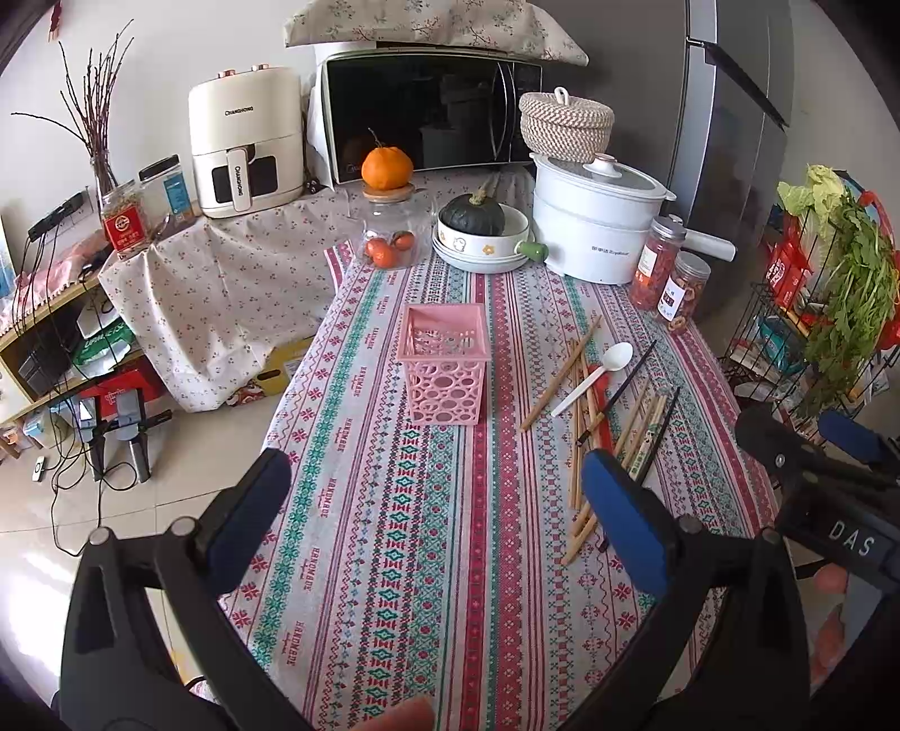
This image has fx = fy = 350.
With the gripper fingers opening to 10 cm, is the pink perforated utensil basket near (442, 369) narrow enough to fit between them? True or false?

True.

camera frame: the location of the orange near (387, 168) relative to the white plastic spoon near (595, 370), as left/right, up/down, forward/back distances?

Left: 25.9 cm, up: 29.5 cm and forward: 8.5 cm.

To bring the pink perforated utensil basket near (442, 369) to the white plastic spoon near (595, 370), is the motion to the right or to the left in the image?

Right.

Is the pink perforated utensil basket near (442, 369) supposed to come closer to the camera or go farther from the camera to get to the orange near (387, 168)?

Farther.

In the image, should the orange near (387, 168) move up or down to reach the pink perforated utensil basket near (442, 369)?

Down.

